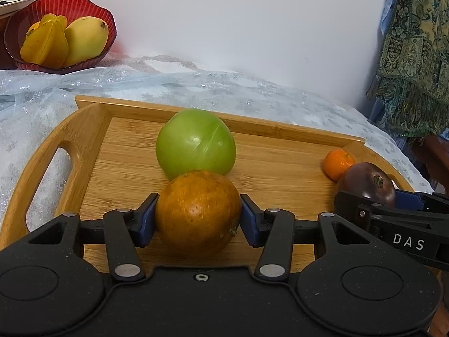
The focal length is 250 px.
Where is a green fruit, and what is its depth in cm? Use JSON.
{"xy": [194, 140], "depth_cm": 16.5}
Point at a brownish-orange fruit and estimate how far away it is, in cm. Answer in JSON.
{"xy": [198, 212], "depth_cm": 11.5}
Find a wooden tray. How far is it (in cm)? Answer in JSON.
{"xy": [109, 137], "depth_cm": 22.7}
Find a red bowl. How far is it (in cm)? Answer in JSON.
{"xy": [74, 7], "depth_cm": 41.6}
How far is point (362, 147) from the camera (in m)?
0.286
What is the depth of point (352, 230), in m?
0.078
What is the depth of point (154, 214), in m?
0.126
